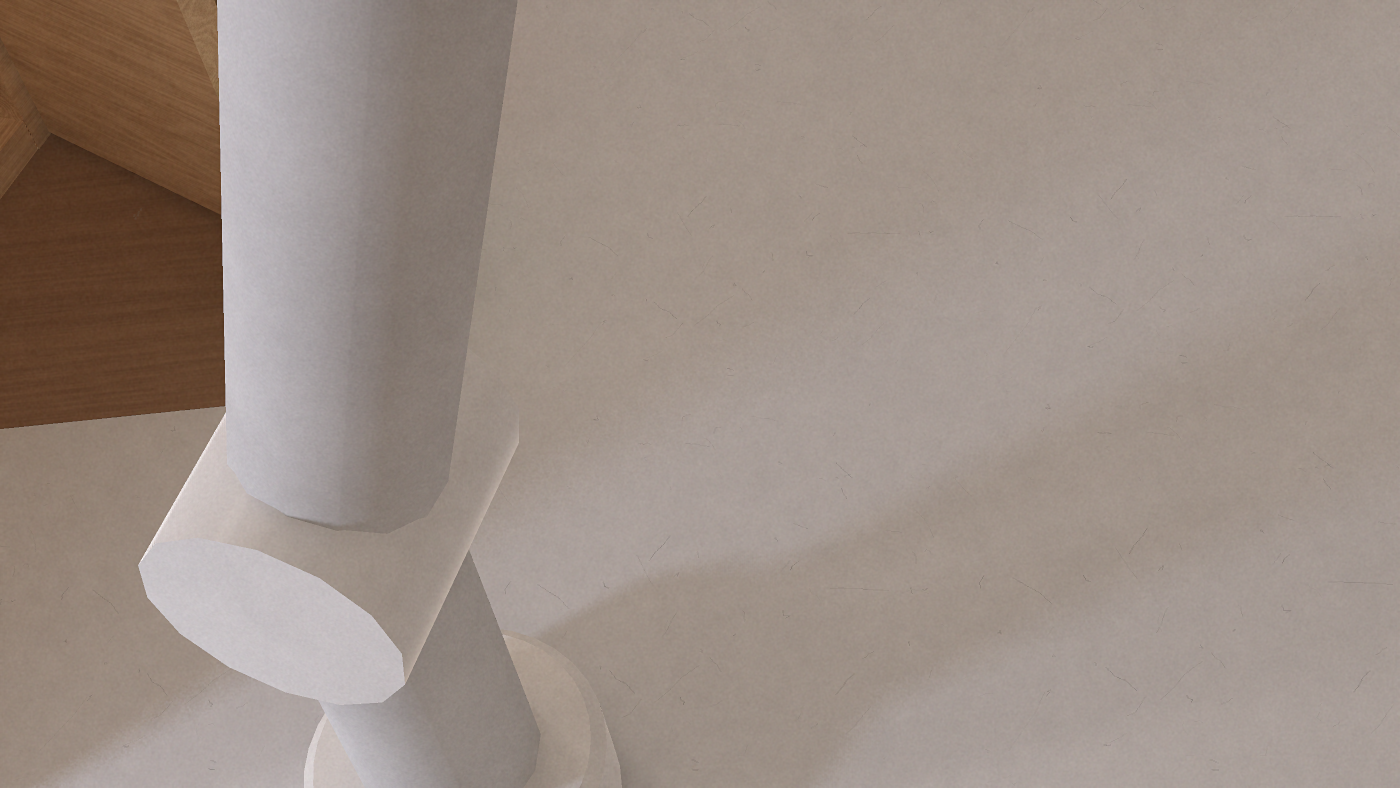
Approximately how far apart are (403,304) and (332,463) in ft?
0.20

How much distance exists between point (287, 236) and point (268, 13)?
0.193 feet

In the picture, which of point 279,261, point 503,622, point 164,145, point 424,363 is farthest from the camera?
point 164,145

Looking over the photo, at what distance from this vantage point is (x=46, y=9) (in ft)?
2.66

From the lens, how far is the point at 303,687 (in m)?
0.55

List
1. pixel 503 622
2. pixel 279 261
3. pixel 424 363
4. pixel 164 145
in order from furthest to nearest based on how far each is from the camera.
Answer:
1. pixel 164 145
2. pixel 503 622
3. pixel 424 363
4. pixel 279 261

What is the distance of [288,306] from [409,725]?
182 millimetres

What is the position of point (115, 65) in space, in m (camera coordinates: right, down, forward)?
(-0.217, -0.122, 0.809)

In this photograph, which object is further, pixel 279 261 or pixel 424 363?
pixel 424 363

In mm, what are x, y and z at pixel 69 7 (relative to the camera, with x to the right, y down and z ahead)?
(-230, -141, 797)

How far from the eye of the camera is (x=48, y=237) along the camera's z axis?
86.0cm

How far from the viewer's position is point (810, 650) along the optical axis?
69.1cm

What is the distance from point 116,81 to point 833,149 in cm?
27.1

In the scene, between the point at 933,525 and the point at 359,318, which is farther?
the point at 933,525

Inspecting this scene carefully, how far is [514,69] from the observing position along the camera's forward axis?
884mm

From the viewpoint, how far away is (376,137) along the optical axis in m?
0.39

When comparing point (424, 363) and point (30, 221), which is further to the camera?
point (30, 221)

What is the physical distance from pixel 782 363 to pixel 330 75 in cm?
40.5

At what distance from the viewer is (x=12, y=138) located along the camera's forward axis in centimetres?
87.8

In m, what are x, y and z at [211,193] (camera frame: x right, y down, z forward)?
(-0.188, -0.077, 0.841)

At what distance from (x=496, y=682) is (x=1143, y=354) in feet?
0.89

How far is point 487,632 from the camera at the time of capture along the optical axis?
23.15 inches

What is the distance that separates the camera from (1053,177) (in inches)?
31.67
